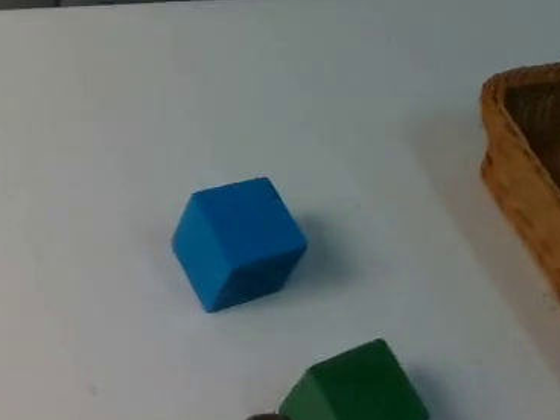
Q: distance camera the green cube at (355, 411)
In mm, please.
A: Approximately 459 mm.
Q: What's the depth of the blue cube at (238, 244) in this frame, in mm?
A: Estimated at 501 mm.
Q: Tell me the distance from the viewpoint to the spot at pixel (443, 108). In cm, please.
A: I'd estimate 70.2 cm.
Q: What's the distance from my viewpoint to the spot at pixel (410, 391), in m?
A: It's roughly 0.475 m from the lens.
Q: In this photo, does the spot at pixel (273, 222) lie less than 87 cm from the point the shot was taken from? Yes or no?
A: Yes.
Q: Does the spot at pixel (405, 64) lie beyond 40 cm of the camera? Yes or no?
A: Yes.
